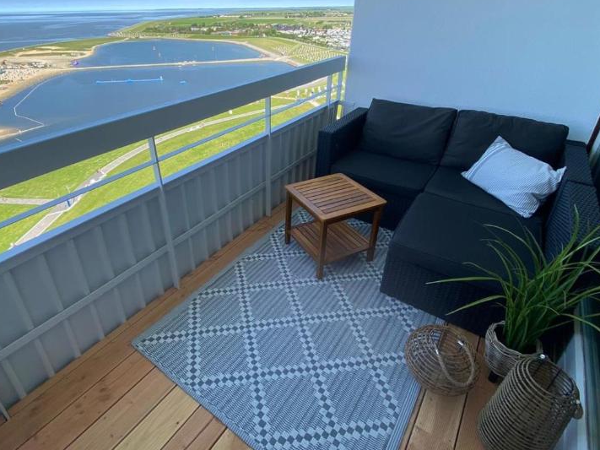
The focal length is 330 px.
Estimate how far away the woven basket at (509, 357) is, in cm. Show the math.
Edge pixels: (491, 373), (540, 343)
True span ≈ 23.7 cm
Span in the image = √((540 - 491)² + (373 - 343)²) = 57 px
Distance from the camera = focal length × true span / span in the image = 330 × 23.7 / 57 = 137.2 cm
